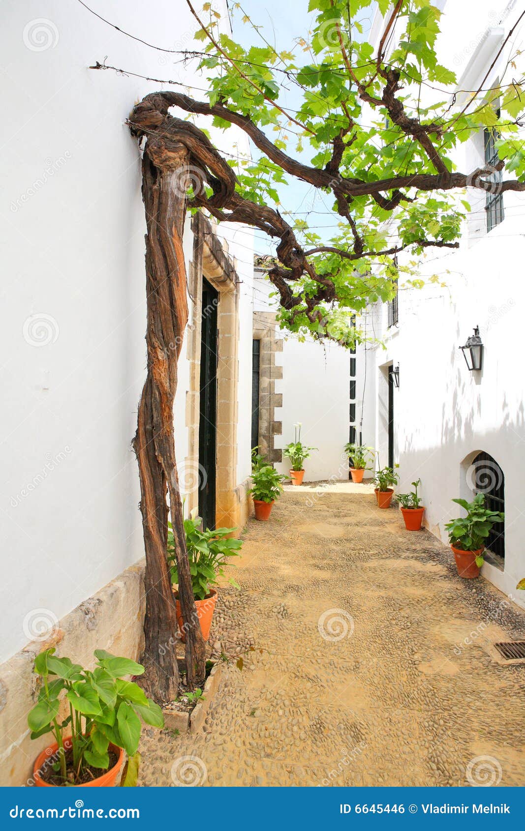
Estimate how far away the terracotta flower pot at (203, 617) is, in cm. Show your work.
Endpoints: (207, 595), (207, 641)
Physical span ≈ 24.5 cm
Span in pixels = 641 − 595 = 46 px
Focal length ≈ 490 px
Distance = focal length × physical span ÷ span in pixels = 490 × 24.5 ÷ 46 = 261.0 cm
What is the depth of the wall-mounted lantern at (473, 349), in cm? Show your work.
Endpoints: (477, 326), (475, 372)
Physical span ≈ 37.1 cm
Span in pixels = √((477 − 475)² + (372 − 326)²) = 46 px
Distance = focal length × physical span ÷ span in pixels = 490 × 37.1 ÷ 46 = 395.2 cm
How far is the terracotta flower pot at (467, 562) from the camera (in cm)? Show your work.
Endpoints: (452, 545), (477, 578)
Physical span ≈ 33.1 cm
Span in pixels = √((477 − 452)² + (578 − 545)²) = 41 px
Distance = focal length × physical span ÷ span in pixels = 490 × 33.1 ÷ 41 = 395.6 cm
